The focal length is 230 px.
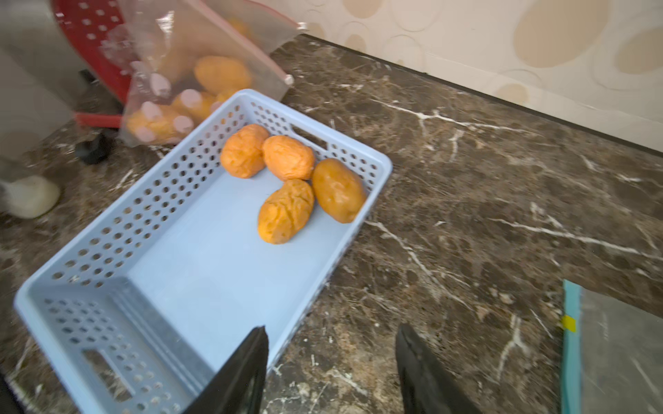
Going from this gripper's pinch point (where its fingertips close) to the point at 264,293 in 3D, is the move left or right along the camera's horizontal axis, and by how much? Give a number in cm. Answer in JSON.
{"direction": "left", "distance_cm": 8.4}

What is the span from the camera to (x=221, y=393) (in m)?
0.062

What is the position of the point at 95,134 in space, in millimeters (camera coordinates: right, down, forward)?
(-452, -128, 445)

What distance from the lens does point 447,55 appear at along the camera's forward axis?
1.477 ft

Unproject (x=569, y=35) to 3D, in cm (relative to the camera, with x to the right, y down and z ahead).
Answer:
(35.5, -23.5, 34.3)

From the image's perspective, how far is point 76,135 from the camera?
1.465ft

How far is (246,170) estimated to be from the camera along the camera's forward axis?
13.61 inches

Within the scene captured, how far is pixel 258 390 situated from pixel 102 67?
455 millimetres

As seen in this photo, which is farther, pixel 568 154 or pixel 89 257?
pixel 568 154

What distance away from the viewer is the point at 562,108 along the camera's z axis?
1.337ft

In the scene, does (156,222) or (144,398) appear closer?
(144,398)

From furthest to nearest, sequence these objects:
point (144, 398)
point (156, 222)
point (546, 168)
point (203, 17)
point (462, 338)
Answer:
point (546, 168) → point (156, 222) → point (203, 17) → point (462, 338) → point (144, 398)

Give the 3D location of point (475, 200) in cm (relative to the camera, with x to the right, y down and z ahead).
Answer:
(21.0, -0.6, 33.6)

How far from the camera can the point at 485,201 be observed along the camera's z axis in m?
0.334

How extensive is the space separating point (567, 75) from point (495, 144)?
157 mm

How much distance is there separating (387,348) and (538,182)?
315 mm

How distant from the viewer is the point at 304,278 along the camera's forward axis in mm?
298

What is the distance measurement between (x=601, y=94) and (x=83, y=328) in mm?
757

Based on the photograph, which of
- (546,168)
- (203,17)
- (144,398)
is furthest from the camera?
(546,168)

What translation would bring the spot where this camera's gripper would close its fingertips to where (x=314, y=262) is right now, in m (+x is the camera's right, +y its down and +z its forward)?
(-0.021, 0.019, 0.212)

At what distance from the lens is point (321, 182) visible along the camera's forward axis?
0.302m

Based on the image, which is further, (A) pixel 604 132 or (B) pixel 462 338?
(A) pixel 604 132

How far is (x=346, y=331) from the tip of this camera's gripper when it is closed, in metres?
0.199

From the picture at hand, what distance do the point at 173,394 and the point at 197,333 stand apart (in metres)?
0.055

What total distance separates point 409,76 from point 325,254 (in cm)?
37.6

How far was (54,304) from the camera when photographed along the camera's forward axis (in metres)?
0.242

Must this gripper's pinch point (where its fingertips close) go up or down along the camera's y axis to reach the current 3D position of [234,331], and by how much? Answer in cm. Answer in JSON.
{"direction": "down", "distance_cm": 9.0}
